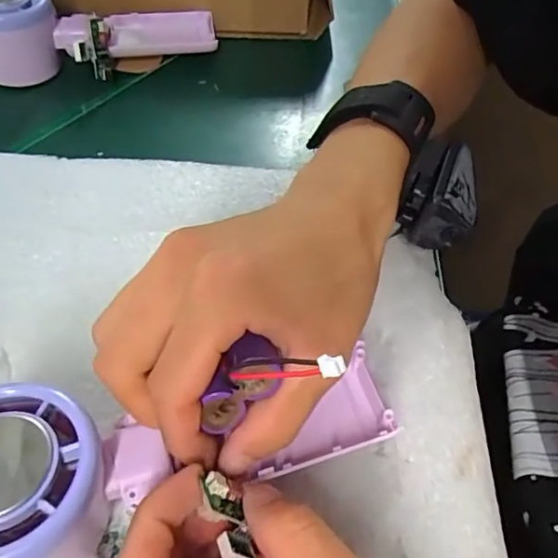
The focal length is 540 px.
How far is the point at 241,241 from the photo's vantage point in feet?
0.62

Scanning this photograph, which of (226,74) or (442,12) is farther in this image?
(226,74)

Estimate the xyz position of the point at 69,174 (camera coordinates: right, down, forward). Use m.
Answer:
(-0.121, -0.061, 0.314)

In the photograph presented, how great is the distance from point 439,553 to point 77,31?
14.56 inches

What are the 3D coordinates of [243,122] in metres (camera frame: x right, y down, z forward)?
(-0.025, -0.109, 0.368)

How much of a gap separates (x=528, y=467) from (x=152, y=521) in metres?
0.20

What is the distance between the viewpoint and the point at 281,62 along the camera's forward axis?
0.40m

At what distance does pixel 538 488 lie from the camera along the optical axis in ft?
0.92

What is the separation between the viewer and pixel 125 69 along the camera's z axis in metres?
0.38

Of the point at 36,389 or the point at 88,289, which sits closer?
the point at 36,389

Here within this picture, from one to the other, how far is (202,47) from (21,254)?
197 millimetres

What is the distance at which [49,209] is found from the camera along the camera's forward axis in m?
0.30

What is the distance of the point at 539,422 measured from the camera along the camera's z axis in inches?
11.97

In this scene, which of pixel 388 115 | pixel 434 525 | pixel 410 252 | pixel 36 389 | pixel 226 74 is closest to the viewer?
pixel 36 389

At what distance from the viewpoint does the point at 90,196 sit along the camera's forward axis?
30.5cm

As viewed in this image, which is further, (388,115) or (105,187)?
(105,187)

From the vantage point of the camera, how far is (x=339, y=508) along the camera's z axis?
0.727ft

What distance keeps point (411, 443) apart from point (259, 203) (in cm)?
15.0

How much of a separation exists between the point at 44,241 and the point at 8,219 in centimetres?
2.7

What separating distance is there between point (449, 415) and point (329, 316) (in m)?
0.08

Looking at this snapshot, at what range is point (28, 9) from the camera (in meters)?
0.34

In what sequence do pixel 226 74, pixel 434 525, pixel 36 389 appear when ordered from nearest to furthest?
pixel 36 389
pixel 434 525
pixel 226 74

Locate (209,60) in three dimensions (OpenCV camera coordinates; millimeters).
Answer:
(-52, -163, 387)
